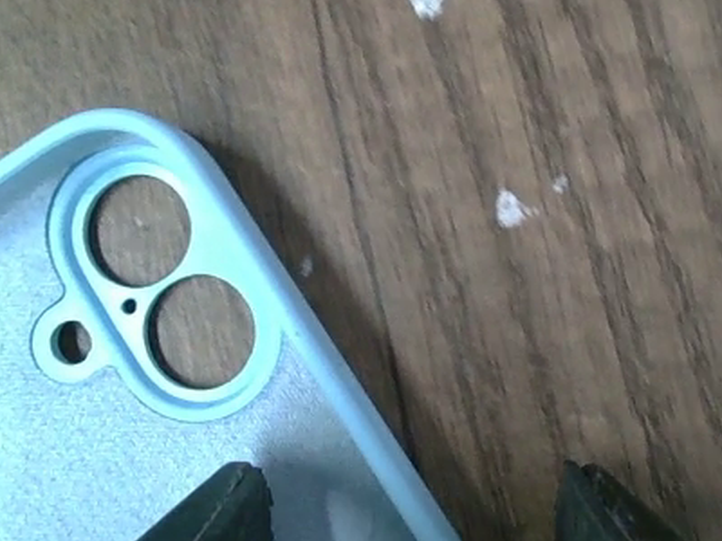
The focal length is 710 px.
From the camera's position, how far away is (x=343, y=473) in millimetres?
100

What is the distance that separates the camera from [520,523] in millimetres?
98

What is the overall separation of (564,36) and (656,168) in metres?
0.023

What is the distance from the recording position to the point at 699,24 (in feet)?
0.316

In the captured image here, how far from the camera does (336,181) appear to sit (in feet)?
0.336

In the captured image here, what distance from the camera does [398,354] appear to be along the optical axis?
10.1 centimetres

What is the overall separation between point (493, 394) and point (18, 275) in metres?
0.071

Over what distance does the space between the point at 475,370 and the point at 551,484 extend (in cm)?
1.9

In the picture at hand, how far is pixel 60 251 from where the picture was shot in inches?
4.10

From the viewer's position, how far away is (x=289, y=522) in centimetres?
10.0

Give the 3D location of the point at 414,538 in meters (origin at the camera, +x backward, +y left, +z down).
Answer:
(-0.099, -0.008, 0.037)

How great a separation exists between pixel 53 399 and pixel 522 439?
6.8 cm

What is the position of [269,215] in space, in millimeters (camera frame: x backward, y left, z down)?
(-104, 13, -8)

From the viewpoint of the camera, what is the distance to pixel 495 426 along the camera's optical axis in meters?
0.099

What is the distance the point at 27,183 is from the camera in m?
0.102

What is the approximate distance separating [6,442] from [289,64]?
6.9 centimetres

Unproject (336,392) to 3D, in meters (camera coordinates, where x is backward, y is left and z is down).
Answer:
(-0.096, 0.003, 0.016)

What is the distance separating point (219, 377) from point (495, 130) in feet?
0.175
